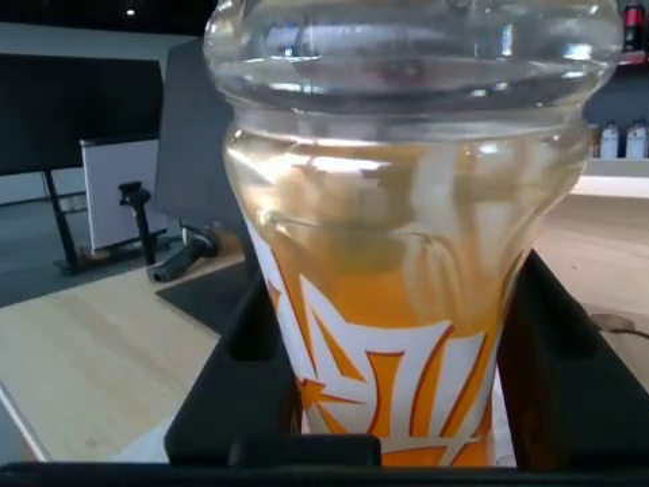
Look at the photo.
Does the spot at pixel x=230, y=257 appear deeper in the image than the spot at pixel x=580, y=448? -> yes
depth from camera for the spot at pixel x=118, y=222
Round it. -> roughly 1.11 metres
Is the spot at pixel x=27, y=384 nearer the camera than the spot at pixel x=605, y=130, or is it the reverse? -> the spot at pixel x=27, y=384
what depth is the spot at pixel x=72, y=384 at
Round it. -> roughly 0.49 metres
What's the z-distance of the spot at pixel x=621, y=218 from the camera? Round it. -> roughly 0.47 metres
